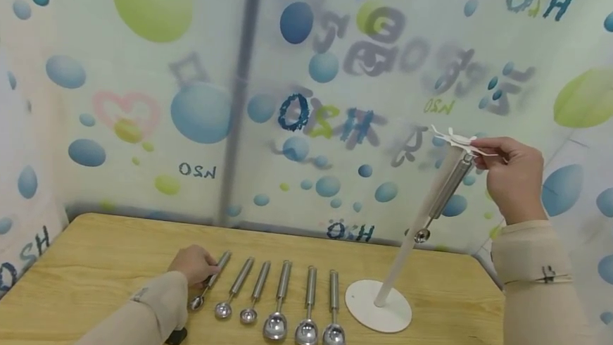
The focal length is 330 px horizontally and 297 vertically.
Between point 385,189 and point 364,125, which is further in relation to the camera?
point 385,189

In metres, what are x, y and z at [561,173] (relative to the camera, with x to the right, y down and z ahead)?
(0.536, 0.004, 0.716)

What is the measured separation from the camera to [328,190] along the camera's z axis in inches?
30.88

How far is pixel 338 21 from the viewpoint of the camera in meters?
0.632

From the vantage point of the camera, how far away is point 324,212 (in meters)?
0.814

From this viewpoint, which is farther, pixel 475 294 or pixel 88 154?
pixel 475 294

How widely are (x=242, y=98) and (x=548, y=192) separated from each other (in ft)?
2.280

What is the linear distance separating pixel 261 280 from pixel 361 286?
21.5 cm

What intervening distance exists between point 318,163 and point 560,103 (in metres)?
0.502

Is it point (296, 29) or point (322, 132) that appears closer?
point (296, 29)

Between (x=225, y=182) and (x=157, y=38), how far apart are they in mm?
325

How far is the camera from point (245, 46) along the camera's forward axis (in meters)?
0.601

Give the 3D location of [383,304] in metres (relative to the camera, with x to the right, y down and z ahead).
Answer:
(0.155, 0.297, 0.655)

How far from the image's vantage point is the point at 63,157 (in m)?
0.661

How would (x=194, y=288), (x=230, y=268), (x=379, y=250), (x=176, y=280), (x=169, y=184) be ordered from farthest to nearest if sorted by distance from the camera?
(x=379, y=250), (x=169, y=184), (x=230, y=268), (x=194, y=288), (x=176, y=280)

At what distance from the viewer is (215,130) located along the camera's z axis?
67.1cm

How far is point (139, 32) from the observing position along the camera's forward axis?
59.6 cm

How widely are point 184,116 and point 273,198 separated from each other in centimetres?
27.7

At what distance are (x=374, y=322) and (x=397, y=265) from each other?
136mm

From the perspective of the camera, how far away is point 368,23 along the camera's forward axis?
0.630m

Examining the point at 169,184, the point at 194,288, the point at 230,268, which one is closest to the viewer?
the point at 194,288

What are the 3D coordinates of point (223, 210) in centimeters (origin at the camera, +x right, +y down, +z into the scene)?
(-19.4, 9.8, 77.2)

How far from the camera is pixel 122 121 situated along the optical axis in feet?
2.171
